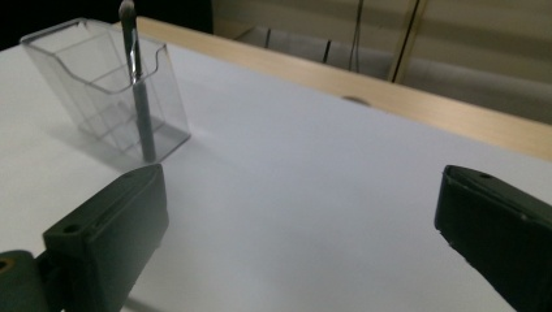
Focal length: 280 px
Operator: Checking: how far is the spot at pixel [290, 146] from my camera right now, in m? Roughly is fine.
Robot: 0.29 metres
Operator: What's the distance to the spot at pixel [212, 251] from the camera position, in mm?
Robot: 212 millimetres
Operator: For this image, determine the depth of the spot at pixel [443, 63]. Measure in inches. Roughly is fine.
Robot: 50 inches
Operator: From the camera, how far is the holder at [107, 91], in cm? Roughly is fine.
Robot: 21 centimetres
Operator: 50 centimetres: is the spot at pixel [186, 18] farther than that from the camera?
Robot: Yes
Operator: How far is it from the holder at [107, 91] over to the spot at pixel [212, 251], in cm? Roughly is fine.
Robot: 15 centimetres
